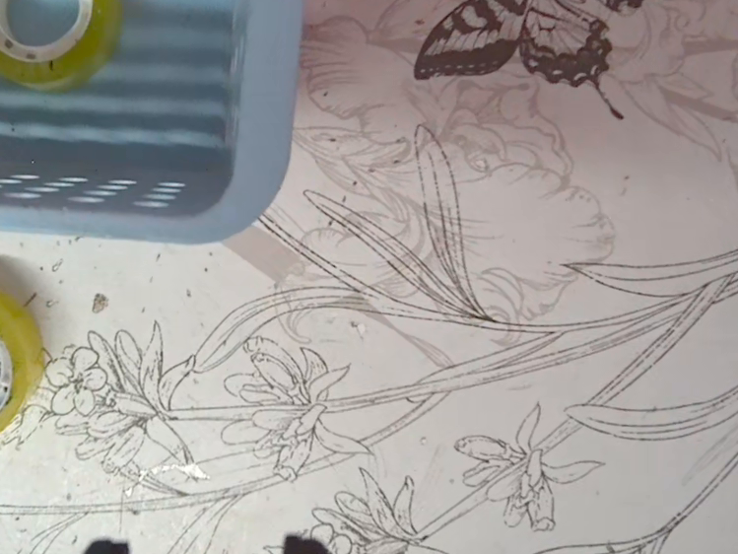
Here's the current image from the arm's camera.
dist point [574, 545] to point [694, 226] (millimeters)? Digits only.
105
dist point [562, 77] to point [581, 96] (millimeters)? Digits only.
8
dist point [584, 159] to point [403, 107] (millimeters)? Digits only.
60
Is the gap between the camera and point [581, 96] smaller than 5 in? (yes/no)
No
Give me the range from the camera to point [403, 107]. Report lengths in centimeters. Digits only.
22.2
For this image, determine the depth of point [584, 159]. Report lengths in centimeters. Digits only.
23.5
